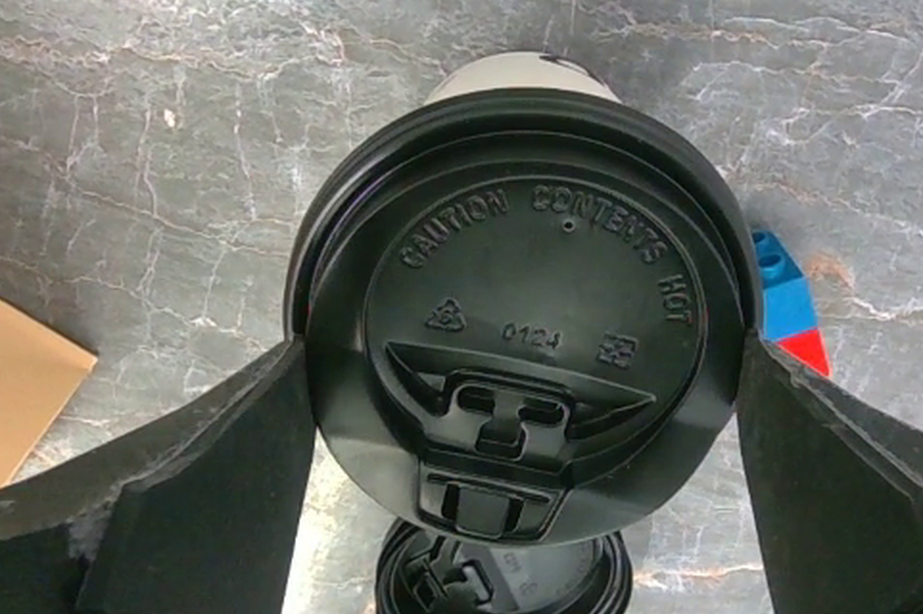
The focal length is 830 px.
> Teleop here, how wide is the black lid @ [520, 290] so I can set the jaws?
about 8.3 cm
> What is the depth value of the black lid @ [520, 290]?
about 14.1 cm
